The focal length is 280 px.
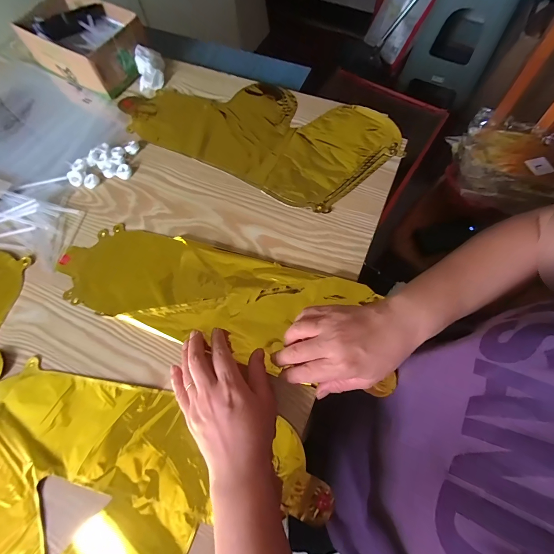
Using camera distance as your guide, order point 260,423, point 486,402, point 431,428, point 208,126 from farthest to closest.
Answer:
1. point 208,126
2. point 260,423
3. point 431,428
4. point 486,402

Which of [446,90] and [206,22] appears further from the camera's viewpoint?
[446,90]

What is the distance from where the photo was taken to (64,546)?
0.910 ft

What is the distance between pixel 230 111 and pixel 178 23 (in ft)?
3.74

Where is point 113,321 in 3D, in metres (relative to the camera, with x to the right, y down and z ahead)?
(-0.205, 0.055, 0.356)

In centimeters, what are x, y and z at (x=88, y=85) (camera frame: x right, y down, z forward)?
(-33.5, -34.1, 50.4)

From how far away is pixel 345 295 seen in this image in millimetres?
344

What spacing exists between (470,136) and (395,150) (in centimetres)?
50.0

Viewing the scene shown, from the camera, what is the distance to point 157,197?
42.4cm

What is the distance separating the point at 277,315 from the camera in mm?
345

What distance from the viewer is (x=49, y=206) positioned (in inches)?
16.43

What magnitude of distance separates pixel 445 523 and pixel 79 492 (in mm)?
331

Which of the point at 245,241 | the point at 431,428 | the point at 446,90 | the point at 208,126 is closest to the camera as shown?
the point at 431,428

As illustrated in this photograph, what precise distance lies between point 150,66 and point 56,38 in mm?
155

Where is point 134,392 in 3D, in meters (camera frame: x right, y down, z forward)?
(-0.162, 0.132, 0.322)

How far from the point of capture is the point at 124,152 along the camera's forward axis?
1.478 feet

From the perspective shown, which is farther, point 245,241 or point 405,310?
point 245,241

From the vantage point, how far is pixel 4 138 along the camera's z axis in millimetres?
481

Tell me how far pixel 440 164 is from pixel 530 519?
1.30 m

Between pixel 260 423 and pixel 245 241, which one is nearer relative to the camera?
pixel 260 423

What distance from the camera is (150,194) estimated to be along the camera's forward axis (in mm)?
427

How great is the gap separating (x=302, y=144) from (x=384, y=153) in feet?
0.42

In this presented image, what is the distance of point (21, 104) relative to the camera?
505 mm
